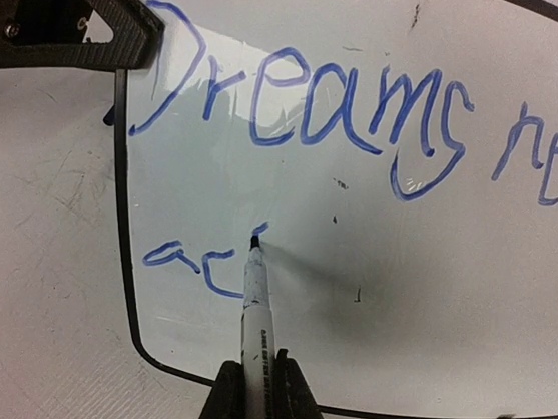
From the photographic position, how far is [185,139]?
4.81 inches

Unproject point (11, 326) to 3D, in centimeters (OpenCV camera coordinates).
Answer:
(-20.1, 9.1, 19.7)

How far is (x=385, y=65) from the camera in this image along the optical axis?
101mm

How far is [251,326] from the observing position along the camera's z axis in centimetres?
10.0

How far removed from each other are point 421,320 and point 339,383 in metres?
0.055

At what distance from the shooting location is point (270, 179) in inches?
4.83

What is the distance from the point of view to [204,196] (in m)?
0.130

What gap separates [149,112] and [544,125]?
14.7 centimetres

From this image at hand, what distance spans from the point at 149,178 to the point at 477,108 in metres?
0.125

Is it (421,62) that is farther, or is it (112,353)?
(112,353)

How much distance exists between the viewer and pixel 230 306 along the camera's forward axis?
0.148m

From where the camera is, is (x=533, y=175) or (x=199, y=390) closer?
(x=533, y=175)

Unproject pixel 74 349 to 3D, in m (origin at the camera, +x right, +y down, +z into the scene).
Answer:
(-0.139, 0.098, 0.196)

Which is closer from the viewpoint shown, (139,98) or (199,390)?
(139,98)

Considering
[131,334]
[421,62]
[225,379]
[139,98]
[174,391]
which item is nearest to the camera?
[225,379]

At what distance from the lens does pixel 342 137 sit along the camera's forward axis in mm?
113

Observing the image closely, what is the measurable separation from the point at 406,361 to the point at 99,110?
1.153 feet

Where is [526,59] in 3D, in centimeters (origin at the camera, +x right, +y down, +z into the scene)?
(8.6, -5.0, 9.0)

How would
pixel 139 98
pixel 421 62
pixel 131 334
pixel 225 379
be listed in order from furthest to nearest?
pixel 131 334
pixel 139 98
pixel 421 62
pixel 225 379

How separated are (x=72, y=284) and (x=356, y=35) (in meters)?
0.243

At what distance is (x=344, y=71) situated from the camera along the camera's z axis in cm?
10.4

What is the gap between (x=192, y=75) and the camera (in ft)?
0.369

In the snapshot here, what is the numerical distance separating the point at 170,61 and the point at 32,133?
0.298m
